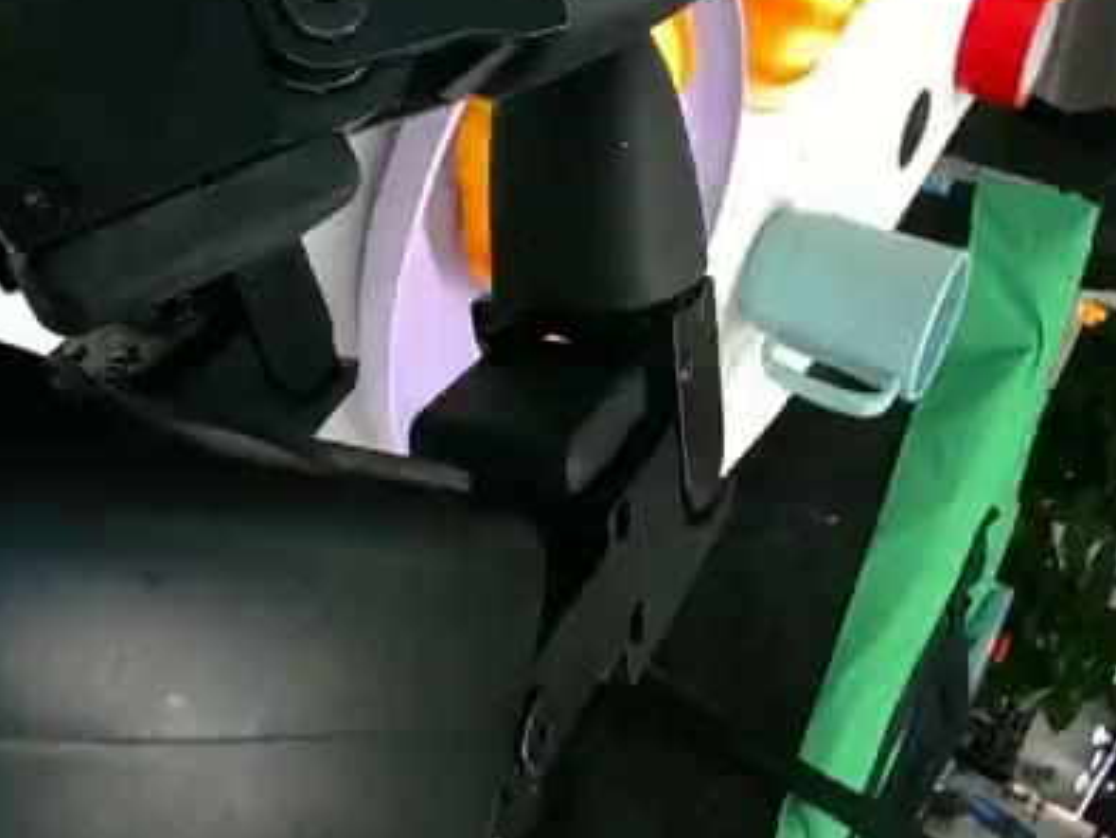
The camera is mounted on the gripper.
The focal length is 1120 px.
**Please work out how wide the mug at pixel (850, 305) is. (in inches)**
I'd say 4.6in.

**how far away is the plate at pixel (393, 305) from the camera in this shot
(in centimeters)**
It's roughly 26.8cm from the lens.

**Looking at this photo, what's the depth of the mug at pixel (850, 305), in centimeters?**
The camera is 53.7cm from the mug at pixel (850, 305).

